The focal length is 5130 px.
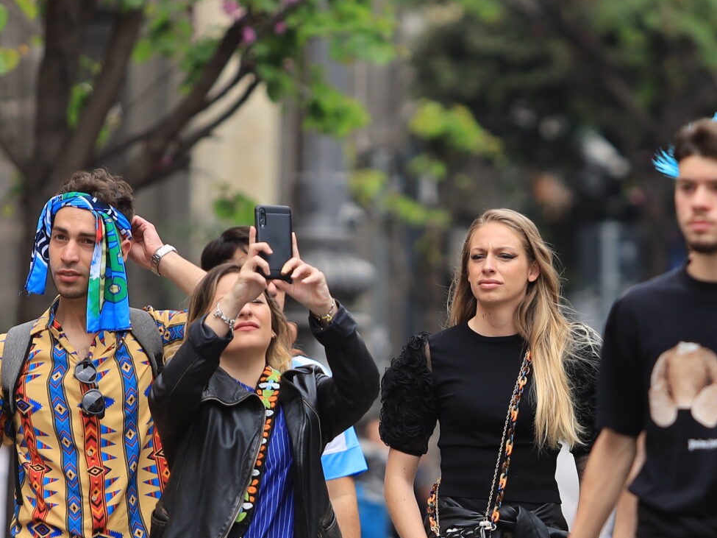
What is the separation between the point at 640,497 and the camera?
10854 millimetres

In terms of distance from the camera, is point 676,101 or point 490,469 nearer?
point 490,469

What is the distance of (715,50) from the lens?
46412mm

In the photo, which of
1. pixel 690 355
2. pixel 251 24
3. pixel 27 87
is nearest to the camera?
pixel 690 355

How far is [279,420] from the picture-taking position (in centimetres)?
1269

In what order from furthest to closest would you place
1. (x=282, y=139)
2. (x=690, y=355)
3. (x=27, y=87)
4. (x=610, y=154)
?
(x=610, y=154) → (x=282, y=139) → (x=27, y=87) → (x=690, y=355)

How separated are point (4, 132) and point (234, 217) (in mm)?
1597

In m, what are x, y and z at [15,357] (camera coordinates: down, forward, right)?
(0.21, 12.45, -0.83)

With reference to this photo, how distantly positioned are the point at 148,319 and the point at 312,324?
0.57 m

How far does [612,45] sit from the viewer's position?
49.5 meters

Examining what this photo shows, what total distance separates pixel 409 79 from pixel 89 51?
48.7 ft

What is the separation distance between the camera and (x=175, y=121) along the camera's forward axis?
21.7 m

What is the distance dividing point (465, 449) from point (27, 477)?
1364 mm

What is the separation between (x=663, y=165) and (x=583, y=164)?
136 feet

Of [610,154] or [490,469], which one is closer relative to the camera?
[490,469]

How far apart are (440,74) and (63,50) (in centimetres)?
3121

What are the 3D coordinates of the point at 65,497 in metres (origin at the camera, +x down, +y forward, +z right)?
(0.55, 12.30, -0.70)

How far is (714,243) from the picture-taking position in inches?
414

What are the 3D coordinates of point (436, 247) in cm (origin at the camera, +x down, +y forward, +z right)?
(-20, 4902, 74)

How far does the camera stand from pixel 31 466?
12.4 meters

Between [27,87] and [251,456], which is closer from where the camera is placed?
[251,456]

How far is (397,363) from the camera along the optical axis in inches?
529

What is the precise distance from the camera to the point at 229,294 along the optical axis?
12351 mm
